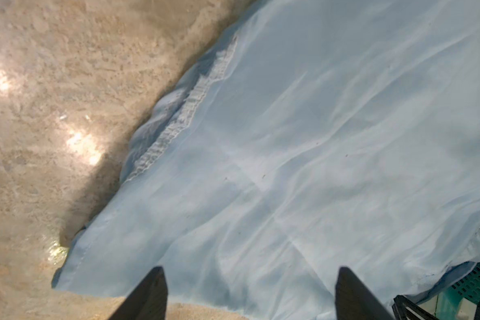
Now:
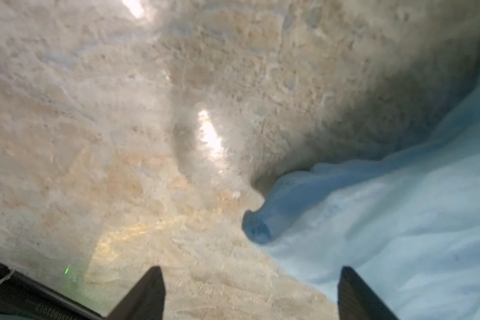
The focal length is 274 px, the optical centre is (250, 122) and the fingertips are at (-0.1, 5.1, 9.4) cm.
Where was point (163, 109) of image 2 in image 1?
out of view
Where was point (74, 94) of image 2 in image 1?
out of view
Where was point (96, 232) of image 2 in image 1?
out of view
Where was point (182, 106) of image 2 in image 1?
out of view
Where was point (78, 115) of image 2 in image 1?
out of view
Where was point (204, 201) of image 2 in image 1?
[31, 275]
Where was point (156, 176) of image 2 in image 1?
out of view
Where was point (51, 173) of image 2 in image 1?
out of view
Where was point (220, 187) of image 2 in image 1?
[36, 261]
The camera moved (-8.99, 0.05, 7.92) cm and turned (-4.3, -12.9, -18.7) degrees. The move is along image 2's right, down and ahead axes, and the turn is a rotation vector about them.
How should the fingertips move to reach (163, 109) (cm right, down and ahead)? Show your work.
Same point in image 1: out of view, so can't triangulate
Estimated depth: about 8.6 cm
Right of the camera = (x - centre x) * depth / focal length = (163 - 250) * 8.6 / 274 = -2.7 cm
Down from the camera = (y - centre y) * depth / focal length = (109 - 122) * 8.6 / 274 = -0.4 cm
From the fingertips = (right, down, depth) - fingertips = (-2.7, -0.4, 8.6) - (-0.1, 5.1, 9.4) = (-2.6, -5.5, -0.8) cm
Between the fingers? no
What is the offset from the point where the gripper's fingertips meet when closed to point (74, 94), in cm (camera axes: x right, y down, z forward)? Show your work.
Same point in image 1: out of view, so can't triangulate
Estimated depth: about 8.2 cm
Right of the camera = (x - centre x) * depth / focal length = (74 - 250) * 8.2 / 274 = -5.3 cm
Down from the camera = (y - centre y) * depth / focal length = (94 - 122) * 8.2 / 274 = -0.8 cm
From the fingertips = (right, down, depth) - fingertips = (-5.3, -0.8, 8.2) - (-0.1, 5.1, 9.4) = (-5.2, -5.9, -1.2) cm
Between the fingers? no
